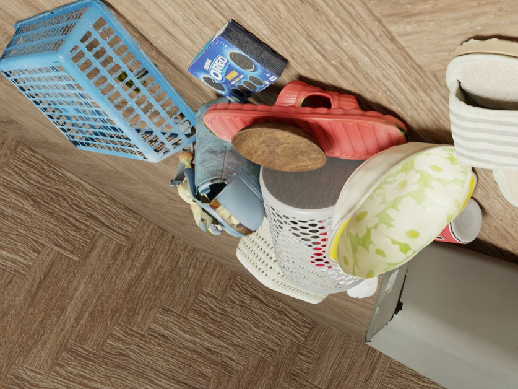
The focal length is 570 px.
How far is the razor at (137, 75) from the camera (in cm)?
88.4
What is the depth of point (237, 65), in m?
0.672
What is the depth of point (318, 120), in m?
0.646
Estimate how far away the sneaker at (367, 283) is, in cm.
96.2
